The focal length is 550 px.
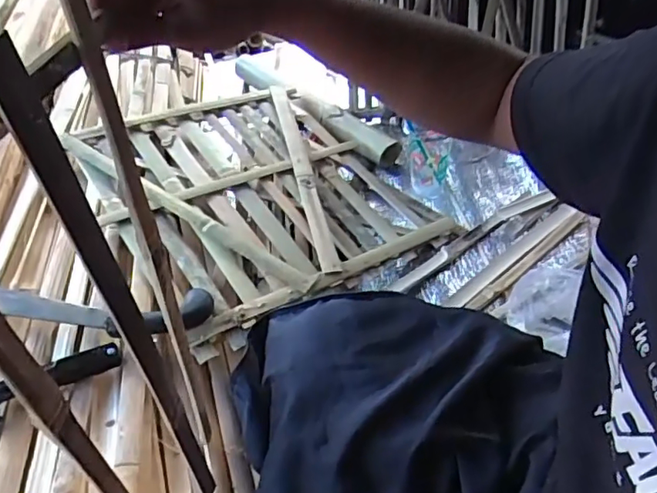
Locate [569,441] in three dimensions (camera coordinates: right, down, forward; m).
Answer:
(0.187, 0.151, 0.428)

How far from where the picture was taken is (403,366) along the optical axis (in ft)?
1.986

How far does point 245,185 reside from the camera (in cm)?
94.6

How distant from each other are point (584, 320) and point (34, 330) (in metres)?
0.681

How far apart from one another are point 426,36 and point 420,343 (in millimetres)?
326

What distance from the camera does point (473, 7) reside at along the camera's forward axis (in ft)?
3.549

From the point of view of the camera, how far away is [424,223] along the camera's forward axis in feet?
3.228

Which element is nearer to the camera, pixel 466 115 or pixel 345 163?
pixel 466 115

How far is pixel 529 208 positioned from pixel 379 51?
619 mm

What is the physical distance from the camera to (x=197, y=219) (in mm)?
855

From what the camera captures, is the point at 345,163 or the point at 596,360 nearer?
the point at 596,360

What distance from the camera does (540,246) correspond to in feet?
3.016

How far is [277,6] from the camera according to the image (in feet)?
1.339

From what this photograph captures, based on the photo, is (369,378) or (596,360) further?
(369,378)

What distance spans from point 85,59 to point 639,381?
369 millimetres

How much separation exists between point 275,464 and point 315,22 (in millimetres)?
446

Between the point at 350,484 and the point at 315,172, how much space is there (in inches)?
22.87

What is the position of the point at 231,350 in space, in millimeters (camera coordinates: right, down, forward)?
(-130, 140, 740)

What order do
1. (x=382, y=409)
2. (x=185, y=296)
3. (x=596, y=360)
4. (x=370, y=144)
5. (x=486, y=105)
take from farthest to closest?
(x=370, y=144) → (x=185, y=296) → (x=382, y=409) → (x=486, y=105) → (x=596, y=360)

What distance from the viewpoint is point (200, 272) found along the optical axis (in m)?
0.807

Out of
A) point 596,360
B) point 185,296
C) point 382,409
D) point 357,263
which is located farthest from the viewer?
point 357,263

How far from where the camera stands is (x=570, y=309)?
0.838m

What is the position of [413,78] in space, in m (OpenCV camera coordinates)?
(0.072, -0.142, 0.469)
